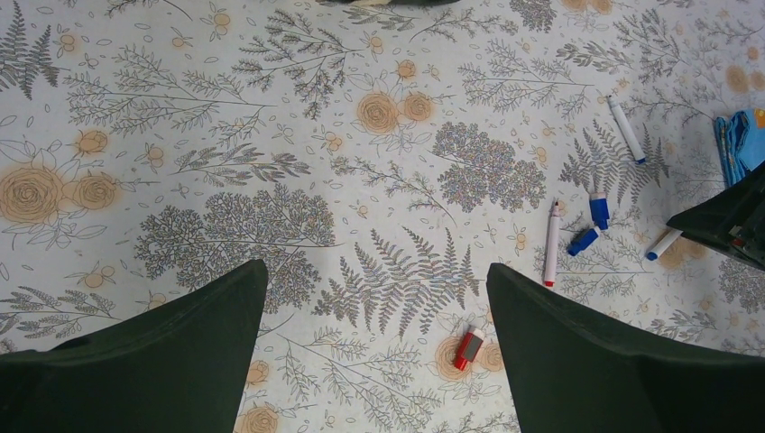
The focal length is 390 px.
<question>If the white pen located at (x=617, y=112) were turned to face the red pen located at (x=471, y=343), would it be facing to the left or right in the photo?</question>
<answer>left</answer>
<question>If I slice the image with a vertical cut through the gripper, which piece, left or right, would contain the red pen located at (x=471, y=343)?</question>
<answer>right</answer>
